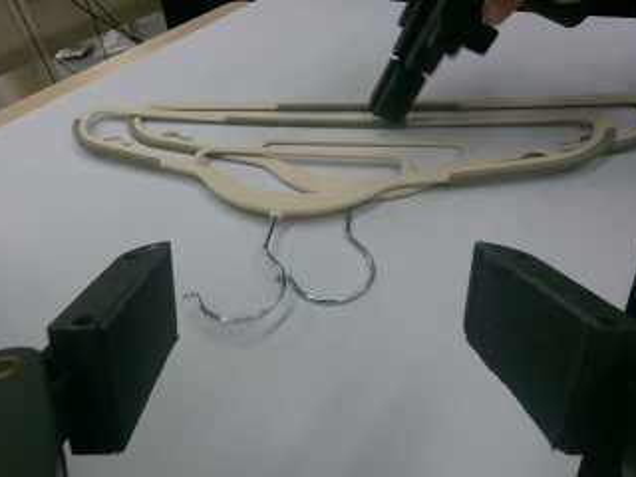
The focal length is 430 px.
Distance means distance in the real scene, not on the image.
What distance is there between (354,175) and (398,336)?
0.13 m

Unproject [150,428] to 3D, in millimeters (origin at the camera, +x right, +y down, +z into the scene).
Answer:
(-73, 82, 181)

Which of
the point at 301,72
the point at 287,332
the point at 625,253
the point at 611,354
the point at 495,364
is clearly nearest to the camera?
the point at 611,354

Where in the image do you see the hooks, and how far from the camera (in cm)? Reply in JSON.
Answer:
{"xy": [322, 303], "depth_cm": 22.7}

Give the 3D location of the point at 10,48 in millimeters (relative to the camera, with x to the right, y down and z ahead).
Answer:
(-994, -615, 1314)

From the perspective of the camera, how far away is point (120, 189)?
12.06 inches

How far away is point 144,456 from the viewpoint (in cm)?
17.3

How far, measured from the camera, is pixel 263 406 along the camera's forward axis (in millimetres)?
187

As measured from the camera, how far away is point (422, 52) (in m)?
0.29

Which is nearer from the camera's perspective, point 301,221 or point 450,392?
point 450,392

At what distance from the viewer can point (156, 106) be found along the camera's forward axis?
1.289 ft

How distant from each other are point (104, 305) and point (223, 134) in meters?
0.30

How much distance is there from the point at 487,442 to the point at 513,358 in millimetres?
107

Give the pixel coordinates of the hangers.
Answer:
(342, 161)

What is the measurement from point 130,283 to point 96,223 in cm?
23.4

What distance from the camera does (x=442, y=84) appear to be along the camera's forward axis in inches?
15.38

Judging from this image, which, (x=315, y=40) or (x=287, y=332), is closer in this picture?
(x=287, y=332)

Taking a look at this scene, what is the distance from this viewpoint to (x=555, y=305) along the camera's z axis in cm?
7.8

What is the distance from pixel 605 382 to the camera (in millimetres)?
72
